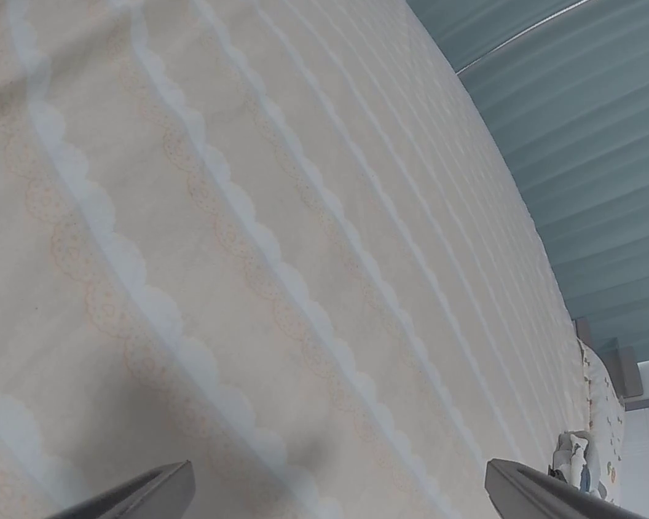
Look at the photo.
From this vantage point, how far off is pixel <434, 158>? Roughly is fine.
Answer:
0.45m.
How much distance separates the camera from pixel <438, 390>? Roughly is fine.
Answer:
0.26m.
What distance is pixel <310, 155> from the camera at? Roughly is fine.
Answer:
0.25m.
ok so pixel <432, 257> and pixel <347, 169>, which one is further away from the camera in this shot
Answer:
Pixel <432, 257>.
